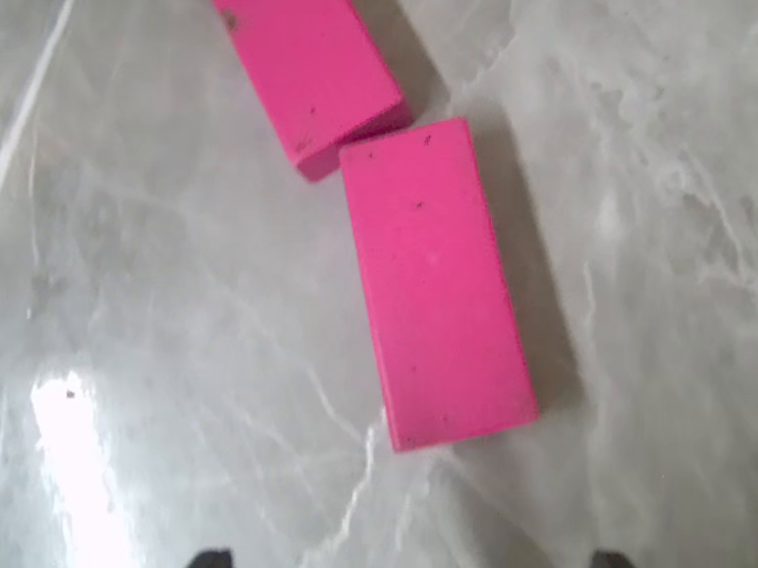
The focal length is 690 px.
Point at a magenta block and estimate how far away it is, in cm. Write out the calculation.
Position in the image: (331, 97)
Opposite edges: (243, 67), (352, 7)
Apparent size = √((352 - 243)² + (67 - 7)²) = 124 px
Physical size ≈ 2.8 cm
Depth = focal length · physical size / apparent size = 690 · 2.8 / 124 = 15.6 cm
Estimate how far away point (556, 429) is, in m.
0.143
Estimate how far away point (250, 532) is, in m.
0.146
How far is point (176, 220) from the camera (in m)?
0.165
